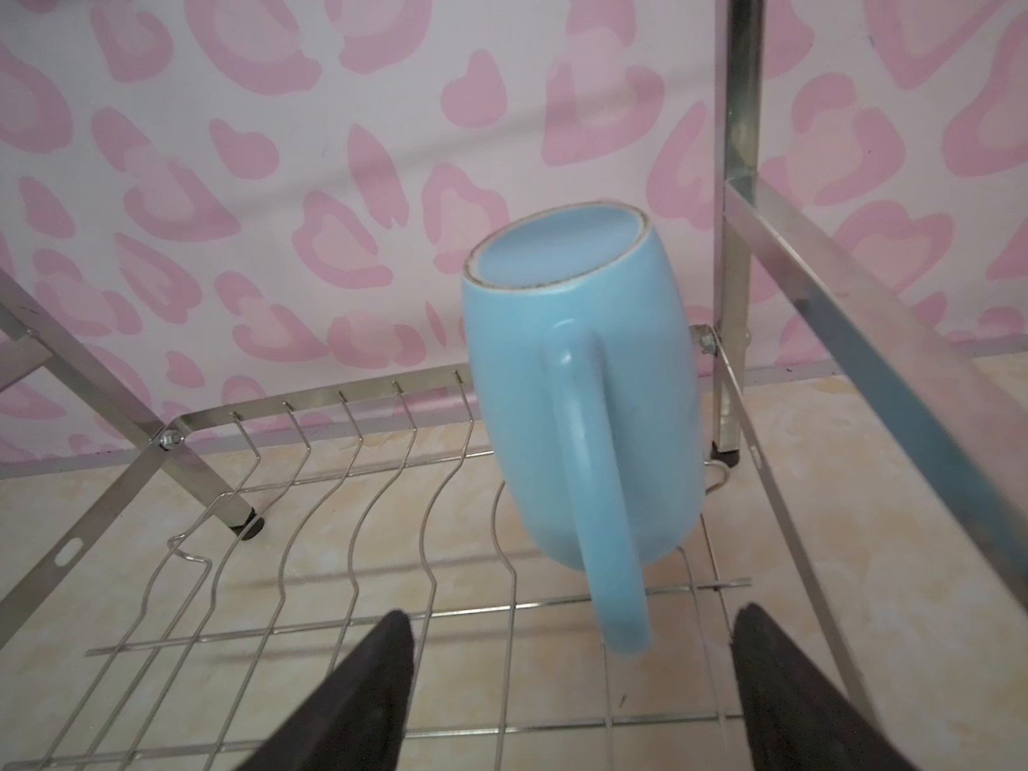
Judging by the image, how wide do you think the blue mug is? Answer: Just about 6.9cm.
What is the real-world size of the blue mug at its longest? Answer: around 12.7cm
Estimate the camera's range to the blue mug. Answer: Somewhere near 10.8cm.
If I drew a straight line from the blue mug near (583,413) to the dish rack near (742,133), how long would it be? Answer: ~11.1cm
